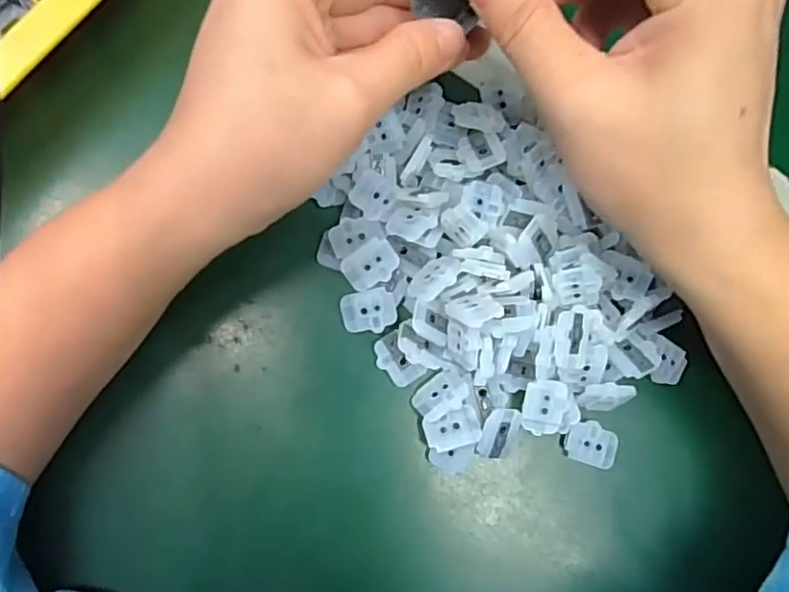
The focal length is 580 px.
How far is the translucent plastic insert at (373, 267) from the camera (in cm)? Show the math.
Opposite edges: (349, 282), (394, 249)
Actual size ≈ 2.2 cm
Apparent size = √((394 - 349)² + (282 - 249)²) = 56 px
Depth = focal length × actual size / apparent size = 580 × 2.2 / 56 = 22.8 cm
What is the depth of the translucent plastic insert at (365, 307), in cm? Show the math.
Opposite edges: (340, 309), (397, 309)
Actual size ≈ 2.3 cm
Apparent size = 397 - 340 = 57 px
Depth = focal length × actual size / apparent size = 580 × 2.3 / 57 = 23.4 cm
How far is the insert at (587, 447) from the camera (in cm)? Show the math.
Opposite edges: (566, 434), (616, 451)
Actual size ≈ 2.2 cm
Apparent size = √((616 - 566)² + (451 - 434)²) = 53 px
Depth = focal length × actual size / apparent size = 580 × 2.2 / 53 = 24.1 cm
